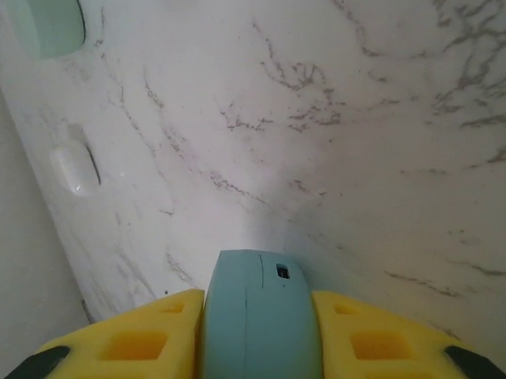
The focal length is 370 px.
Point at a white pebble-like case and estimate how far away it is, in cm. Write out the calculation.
Location: (74, 169)
Edge pixels: (64, 144), (83, 196)
Size in pixels = sqrt((83 - 64)**2 + (196 - 144)**2) = 55 px
Actual size ~ 4.1 cm
Distance = focal length * actual size / size in pixels = 370 * 4.1 / 55 = 27.6 cm
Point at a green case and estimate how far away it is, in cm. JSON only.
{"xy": [45, 15], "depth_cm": 17.4}
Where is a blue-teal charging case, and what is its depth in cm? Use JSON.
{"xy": [259, 323], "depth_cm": 7.4}
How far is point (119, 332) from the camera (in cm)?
7.0
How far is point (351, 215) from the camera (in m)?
0.090
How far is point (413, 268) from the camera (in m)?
0.081
